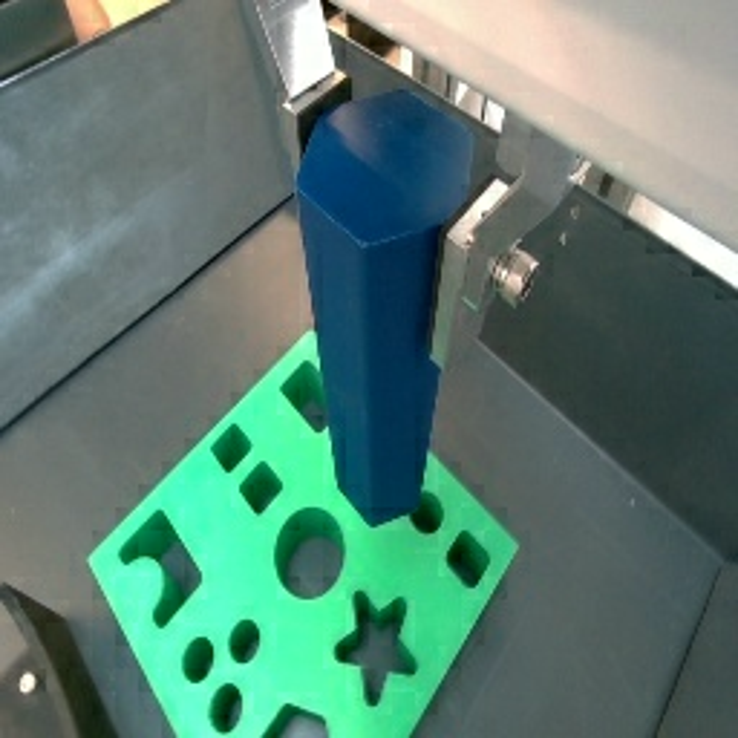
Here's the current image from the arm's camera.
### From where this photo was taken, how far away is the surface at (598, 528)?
Relative to the camera, the surface at (598, 528) sits at a depth of 385 mm.

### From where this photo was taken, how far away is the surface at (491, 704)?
Relative to the camera, the surface at (491, 704) sits at a depth of 329 mm.

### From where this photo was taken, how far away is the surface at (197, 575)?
Relative to the camera, the surface at (197, 575) sits at a depth of 366 mm.

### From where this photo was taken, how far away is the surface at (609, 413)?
Relative to the camera, the surface at (609, 413) sits at a depth of 395 mm.

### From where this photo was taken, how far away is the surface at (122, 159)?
Relative to the camera, the surface at (122, 159) sits at a depth of 475 mm.

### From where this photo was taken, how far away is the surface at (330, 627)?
Relative to the camera, the surface at (330, 627) sits at a depth of 308 mm.

